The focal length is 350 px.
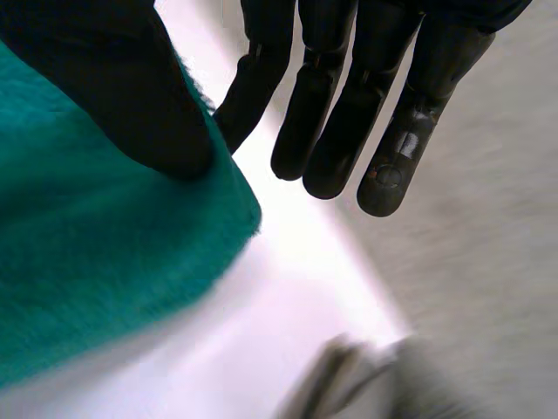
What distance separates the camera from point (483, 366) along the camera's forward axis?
0.54 meters

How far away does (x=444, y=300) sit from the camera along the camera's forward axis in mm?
548

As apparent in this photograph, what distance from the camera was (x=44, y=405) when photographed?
0.16 metres

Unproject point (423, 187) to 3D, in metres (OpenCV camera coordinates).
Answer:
(0.229, -0.030, 0.532)

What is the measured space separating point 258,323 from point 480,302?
398mm

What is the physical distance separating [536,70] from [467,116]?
0.307ft

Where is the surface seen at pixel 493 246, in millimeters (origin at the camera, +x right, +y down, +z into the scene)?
(321, 59, 503)

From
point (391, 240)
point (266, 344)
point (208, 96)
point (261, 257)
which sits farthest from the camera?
point (391, 240)

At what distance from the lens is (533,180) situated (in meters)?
0.47

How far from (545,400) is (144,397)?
0.59 metres

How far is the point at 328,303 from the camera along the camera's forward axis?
1.383 ft

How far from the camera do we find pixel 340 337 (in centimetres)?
40.3

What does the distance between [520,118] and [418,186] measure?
0.16 m

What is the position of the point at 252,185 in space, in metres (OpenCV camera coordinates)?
(-0.029, -0.026, 0.427)

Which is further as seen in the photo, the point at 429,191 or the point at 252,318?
the point at 429,191

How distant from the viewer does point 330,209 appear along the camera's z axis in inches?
23.77

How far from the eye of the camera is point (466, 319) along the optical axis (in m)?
0.54

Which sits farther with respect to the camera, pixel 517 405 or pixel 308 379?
pixel 517 405

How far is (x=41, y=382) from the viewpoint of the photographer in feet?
0.55

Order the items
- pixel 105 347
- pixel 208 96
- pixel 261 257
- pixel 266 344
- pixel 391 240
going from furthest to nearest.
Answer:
pixel 391 240 > pixel 208 96 > pixel 261 257 > pixel 266 344 > pixel 105 347

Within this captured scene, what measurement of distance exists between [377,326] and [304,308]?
18.1 centimetres

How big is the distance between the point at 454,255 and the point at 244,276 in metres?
0.37

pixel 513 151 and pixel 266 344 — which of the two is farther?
pixel 513 151
